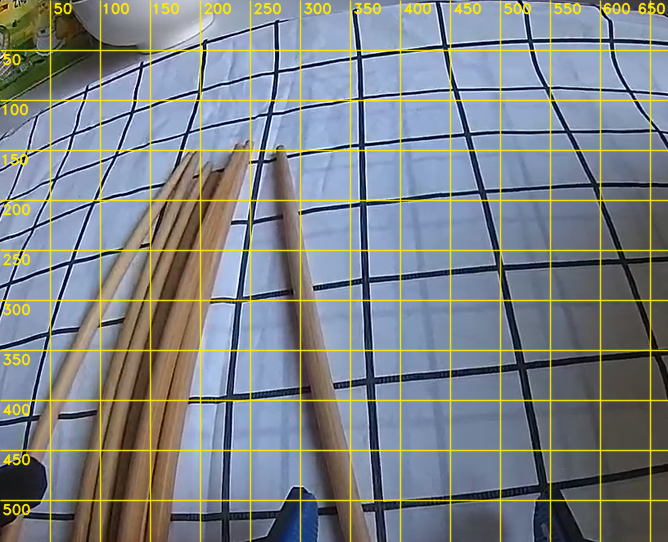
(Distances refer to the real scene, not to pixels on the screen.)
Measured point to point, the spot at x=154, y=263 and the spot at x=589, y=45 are 24.7 cm apart.
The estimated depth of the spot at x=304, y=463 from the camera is 14.1 cm.
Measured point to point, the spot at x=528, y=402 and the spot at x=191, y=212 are 15.7 cm apart.
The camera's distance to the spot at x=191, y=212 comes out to 21.6 cm.
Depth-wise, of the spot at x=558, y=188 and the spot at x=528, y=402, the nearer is the spot at x=528, y=402.
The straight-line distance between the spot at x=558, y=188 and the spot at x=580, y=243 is 3.0 cm.
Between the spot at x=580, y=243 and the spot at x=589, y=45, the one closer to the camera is the spot at x=580, y=243.
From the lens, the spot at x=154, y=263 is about 20.1 cm away.
